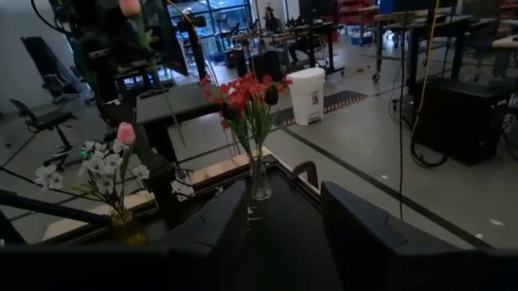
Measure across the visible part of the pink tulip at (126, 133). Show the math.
Physical span ~ 4.9 cm
Edge pixels: (126, 123), (126, 145)
Apparent span = 145 - 123 = 22 px
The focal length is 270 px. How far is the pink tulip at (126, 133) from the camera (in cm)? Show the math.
Depth = focal length * physical span / apparent span = 270 * 4.9 / 22 = 60.1 cm
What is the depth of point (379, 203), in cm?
186.6
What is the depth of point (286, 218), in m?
0.676
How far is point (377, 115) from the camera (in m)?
3.206
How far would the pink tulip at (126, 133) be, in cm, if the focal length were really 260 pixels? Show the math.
Depth = focal length * physical span / apparent span = 260 * 4.9 / 22 = 57.9 cm
